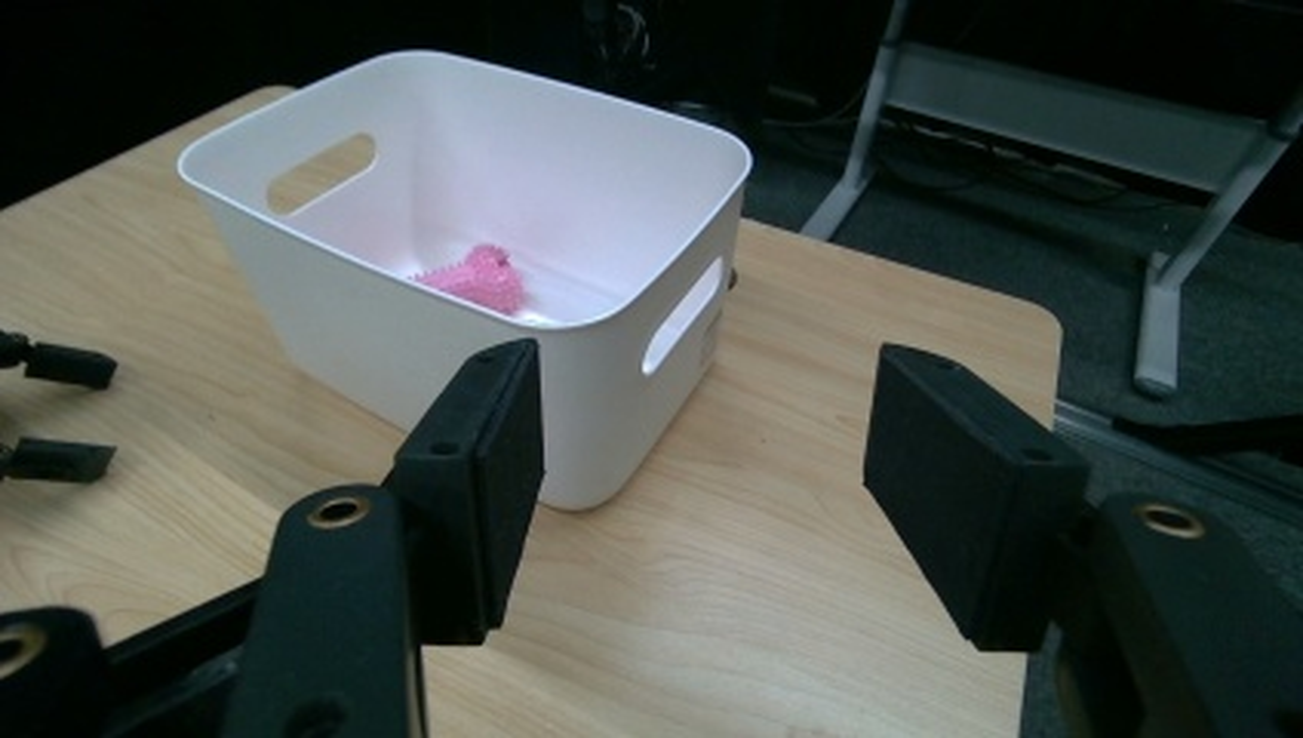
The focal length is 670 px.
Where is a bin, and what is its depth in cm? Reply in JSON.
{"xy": [462, 232], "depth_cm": 50.1}
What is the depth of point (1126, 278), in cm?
155.5
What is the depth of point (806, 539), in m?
0.355
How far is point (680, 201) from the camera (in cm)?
40.0
